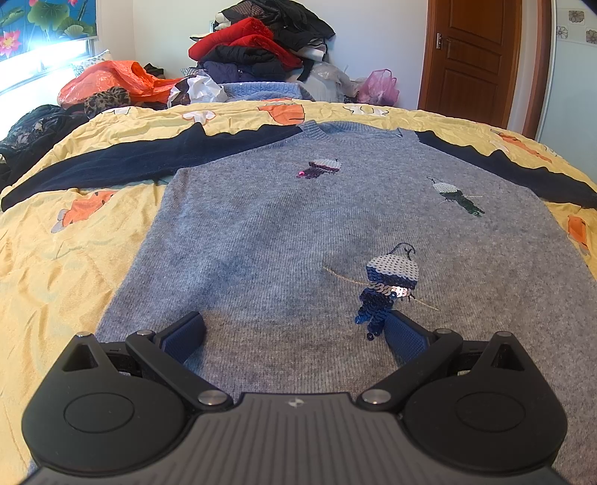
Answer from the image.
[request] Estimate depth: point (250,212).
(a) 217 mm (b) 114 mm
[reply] a
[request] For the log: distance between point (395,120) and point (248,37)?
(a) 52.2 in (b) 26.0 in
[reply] a
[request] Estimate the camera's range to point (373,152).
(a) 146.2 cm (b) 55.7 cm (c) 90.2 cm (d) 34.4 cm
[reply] d
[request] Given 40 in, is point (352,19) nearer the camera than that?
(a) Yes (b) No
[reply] b
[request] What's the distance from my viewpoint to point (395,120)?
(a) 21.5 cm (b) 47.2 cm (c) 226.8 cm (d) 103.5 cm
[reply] b
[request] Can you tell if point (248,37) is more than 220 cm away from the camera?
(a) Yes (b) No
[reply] b
